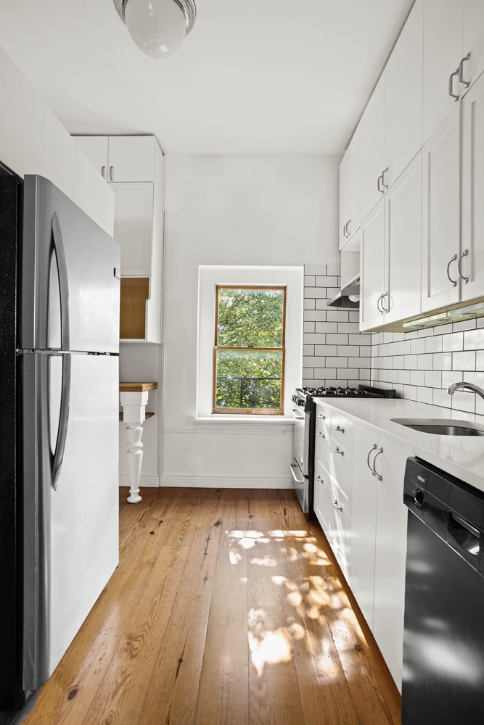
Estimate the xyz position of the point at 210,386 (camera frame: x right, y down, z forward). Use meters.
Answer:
(-0.29, 0.21, 3.81)

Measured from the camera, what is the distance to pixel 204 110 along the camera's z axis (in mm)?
2939

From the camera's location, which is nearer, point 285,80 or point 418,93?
point 418,93

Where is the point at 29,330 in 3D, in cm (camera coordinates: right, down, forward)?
(-64, -10, 128)

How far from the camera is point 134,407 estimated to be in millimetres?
3166

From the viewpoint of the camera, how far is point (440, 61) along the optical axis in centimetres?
158

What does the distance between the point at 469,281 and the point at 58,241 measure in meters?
1.35

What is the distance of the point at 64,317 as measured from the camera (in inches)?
54.9

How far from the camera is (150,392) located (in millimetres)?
3613

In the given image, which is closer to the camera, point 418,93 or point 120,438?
point 418,93

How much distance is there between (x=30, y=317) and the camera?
1.28m

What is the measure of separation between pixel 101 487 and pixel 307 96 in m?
2.65

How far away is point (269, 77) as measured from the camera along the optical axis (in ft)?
8.38

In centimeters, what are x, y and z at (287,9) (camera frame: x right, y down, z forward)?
(22, -171, 205)

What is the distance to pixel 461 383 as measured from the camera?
4.61 feet

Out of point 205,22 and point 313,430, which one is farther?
point 313,430

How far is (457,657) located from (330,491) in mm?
1500

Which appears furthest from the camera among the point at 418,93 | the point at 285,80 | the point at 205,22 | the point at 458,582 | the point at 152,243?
the point at 152,243

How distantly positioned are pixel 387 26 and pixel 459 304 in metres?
1.60

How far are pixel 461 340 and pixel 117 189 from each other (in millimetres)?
2738

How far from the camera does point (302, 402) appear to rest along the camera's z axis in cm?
302

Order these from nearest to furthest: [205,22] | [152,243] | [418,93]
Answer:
[418,93], [205,22], [152,243]

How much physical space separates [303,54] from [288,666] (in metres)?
2.94
